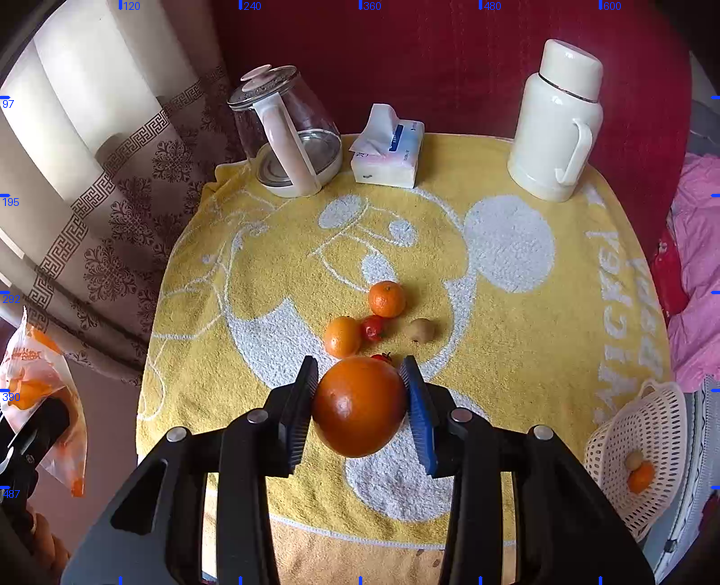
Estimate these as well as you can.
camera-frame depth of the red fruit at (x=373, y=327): 281mm
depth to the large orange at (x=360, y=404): 92mm
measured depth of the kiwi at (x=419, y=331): 271mm
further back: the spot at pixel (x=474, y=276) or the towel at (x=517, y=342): The spot at pixel (x=474, y=276)
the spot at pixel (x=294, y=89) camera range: 289mm
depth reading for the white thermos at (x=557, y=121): 226mm
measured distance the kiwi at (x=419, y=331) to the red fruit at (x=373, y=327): 47mm
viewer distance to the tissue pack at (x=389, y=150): 358mm
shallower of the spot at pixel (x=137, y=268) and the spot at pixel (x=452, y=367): The spot at pixel (x=452, y=367)
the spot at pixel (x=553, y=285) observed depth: 282mm
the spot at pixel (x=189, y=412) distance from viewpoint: 284mm
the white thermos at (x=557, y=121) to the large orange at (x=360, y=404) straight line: 384mm
